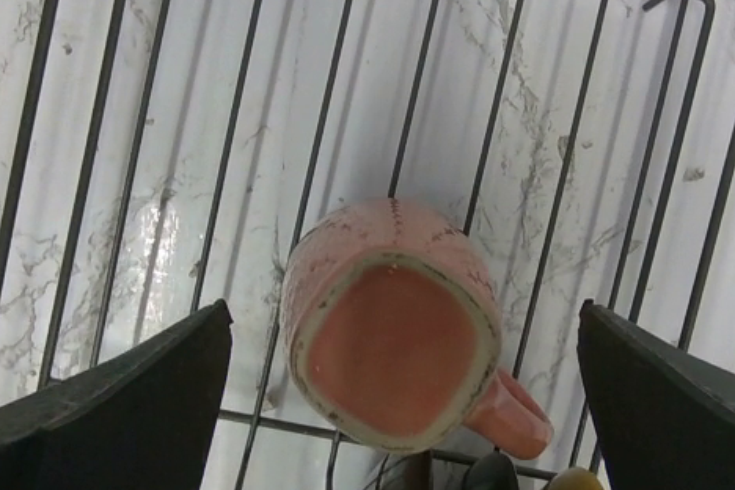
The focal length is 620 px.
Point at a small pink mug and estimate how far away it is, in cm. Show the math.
Pixel: (390, 313)
Edges: (300, 390), (499, 308)
Size in pixels = √((499 - 300)² + (390 - 308)²) = 215 px
Physical size ≈ 4.9 cm
Distance from the camera = focal length × physical size / size in pixels = 620 × 4.9 / 215 = 14.1 cm
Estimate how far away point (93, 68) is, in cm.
23.0
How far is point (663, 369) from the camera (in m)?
0.100
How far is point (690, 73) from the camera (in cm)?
25.3
